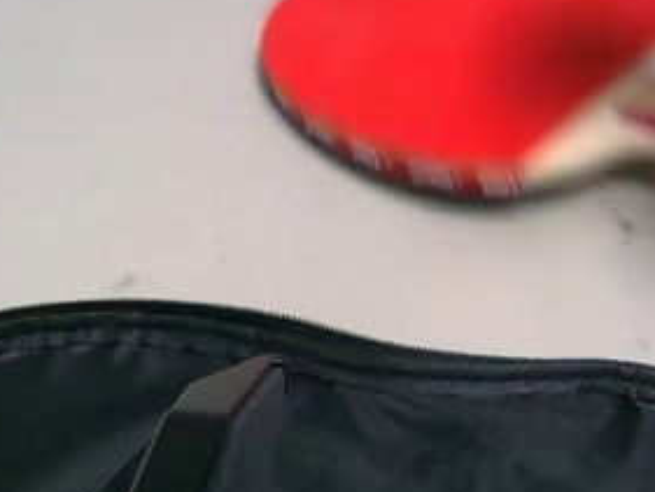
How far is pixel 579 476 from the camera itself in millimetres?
231

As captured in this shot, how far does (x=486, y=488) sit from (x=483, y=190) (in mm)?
127

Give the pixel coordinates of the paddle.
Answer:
[448,61]

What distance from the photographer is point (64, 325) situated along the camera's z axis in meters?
0.277

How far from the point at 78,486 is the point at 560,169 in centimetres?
19.0

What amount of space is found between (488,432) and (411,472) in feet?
0.078

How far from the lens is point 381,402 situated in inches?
10.10

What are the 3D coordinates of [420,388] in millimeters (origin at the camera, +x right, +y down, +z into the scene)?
(26, 40, 257)

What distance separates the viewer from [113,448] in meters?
0.249

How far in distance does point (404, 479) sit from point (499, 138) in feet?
0.481

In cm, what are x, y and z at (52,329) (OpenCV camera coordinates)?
(-7.8, 2.5, 27.6)

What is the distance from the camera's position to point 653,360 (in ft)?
0.882

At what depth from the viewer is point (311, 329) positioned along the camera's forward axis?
0.275m

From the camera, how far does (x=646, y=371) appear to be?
250 mm

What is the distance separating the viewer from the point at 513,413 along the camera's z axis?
0.247 m
